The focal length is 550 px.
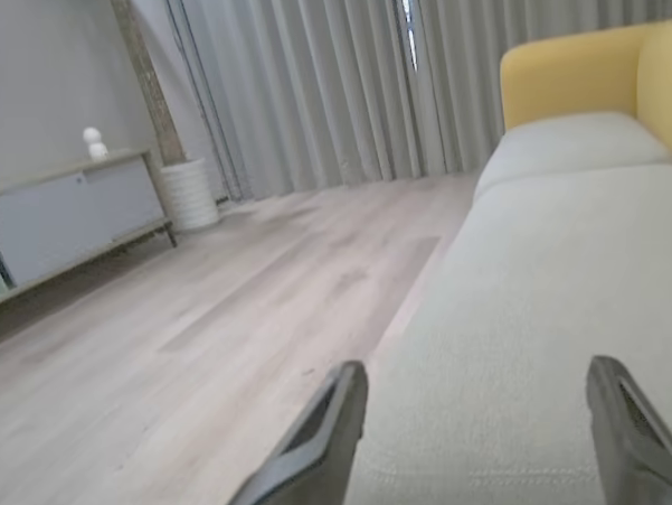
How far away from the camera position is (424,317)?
73.1 centimetres

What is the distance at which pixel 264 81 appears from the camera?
3787 mm

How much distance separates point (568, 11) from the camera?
3016 mm

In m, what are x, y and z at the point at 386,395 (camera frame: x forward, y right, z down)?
(0.580, 0.051, 0.152)

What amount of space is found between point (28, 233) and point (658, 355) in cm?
235.6

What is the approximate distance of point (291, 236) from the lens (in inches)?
109.73

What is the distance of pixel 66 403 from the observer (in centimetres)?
161.1

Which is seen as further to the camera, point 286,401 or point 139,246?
point 139,246

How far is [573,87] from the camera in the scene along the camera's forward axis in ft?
7.687

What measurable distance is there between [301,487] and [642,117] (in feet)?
7.893

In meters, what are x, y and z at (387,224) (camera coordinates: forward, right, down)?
(2.651, 0.242, -0.131)

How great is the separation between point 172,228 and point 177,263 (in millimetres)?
399

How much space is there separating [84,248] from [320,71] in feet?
5.863

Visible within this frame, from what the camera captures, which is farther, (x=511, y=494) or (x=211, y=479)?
(x=211, y=479)

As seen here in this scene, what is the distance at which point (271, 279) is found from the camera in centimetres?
222.7

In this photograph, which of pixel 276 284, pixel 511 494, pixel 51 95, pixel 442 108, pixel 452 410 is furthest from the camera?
pixel 442 108

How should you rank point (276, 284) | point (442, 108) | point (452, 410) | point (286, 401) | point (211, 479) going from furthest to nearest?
1. point (442, 108)
2. point (276, 284)
3. point (286, 401)
4. point (211, 479)
5. point (452, 410)

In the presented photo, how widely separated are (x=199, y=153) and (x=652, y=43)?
2796 millimetres

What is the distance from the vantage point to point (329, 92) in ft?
12.026

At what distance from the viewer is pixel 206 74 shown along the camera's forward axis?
12.788 ft

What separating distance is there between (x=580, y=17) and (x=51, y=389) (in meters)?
2.994

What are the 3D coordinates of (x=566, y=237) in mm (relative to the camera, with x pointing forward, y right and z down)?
(831, 359, -28)
